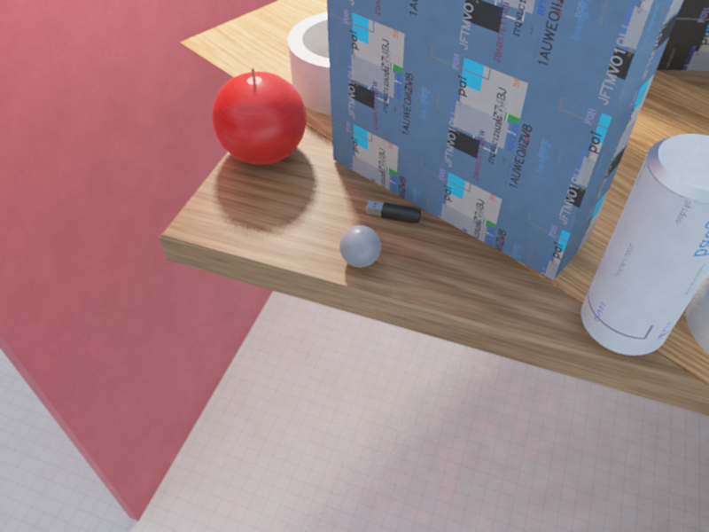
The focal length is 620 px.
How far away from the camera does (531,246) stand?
0.424m

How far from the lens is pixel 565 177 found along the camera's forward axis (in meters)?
0.372

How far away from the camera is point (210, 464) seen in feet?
3.958

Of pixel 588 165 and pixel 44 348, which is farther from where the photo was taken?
pixel 44 348

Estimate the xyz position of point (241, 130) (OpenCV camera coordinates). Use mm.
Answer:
(-85, -102, 470)

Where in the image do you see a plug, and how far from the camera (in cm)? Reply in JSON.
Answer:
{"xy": [393, 212], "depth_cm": 46.4}

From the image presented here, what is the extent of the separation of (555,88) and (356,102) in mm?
160

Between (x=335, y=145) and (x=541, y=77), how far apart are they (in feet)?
0.656

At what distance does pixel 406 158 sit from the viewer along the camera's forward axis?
0.457 metres

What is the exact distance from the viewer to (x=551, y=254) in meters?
0.416

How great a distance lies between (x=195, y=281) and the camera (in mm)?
1107

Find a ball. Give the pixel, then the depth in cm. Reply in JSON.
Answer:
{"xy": [360, 246], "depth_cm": 42.0}

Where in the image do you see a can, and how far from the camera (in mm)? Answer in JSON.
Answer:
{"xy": [654, 250], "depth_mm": 323}

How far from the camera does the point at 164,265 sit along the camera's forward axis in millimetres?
994

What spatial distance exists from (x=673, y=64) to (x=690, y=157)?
1.167 feet

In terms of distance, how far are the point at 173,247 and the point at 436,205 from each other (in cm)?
20.0

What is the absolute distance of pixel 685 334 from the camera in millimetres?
399

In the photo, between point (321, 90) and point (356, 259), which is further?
point (321, 90)

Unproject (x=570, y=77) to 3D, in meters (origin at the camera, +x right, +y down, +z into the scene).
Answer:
(0.115, -0.100, 0.332)

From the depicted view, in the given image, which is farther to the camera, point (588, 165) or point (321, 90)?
point (321, 90)
